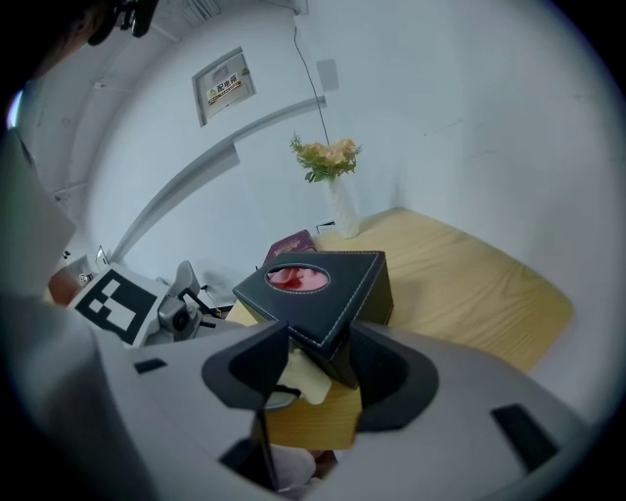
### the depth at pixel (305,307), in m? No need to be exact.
0.13

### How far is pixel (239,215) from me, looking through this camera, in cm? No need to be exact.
112

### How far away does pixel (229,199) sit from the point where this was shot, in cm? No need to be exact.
106

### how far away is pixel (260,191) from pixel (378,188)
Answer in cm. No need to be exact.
76

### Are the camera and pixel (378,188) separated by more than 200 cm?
no

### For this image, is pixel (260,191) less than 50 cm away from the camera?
no

